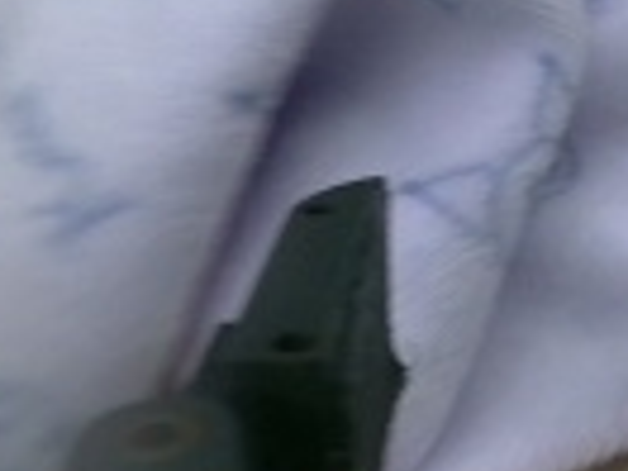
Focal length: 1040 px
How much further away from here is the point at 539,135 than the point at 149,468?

8.5cm

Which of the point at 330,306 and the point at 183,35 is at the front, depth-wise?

the point at 330,306

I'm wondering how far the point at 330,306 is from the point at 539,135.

8.3cm

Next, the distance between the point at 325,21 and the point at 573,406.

7.1cm

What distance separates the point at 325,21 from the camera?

16.5cm

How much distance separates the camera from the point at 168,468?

7.0cm

